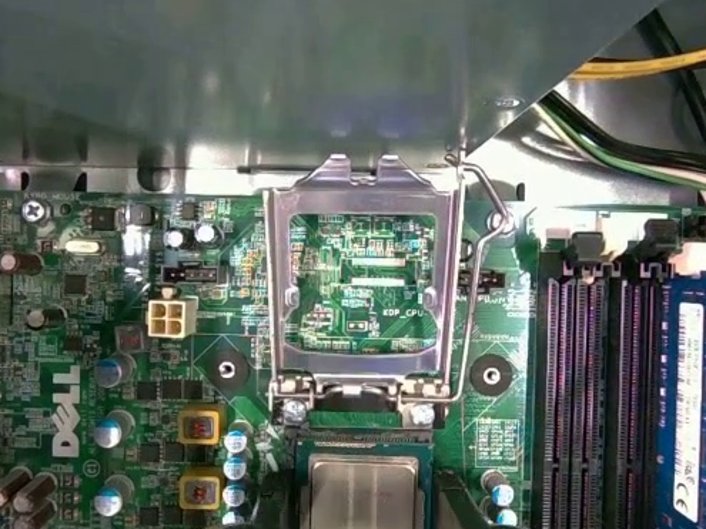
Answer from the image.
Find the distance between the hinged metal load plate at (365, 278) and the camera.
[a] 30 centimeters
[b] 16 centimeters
[b]
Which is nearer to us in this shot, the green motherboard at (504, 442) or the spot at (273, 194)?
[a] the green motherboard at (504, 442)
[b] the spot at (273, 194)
[b]
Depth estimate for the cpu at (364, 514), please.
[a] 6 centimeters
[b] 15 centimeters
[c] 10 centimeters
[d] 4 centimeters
[b]
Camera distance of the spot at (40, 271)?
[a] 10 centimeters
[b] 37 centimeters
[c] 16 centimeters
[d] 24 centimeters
[c]
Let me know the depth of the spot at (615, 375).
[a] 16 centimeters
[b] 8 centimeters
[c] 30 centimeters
[a]
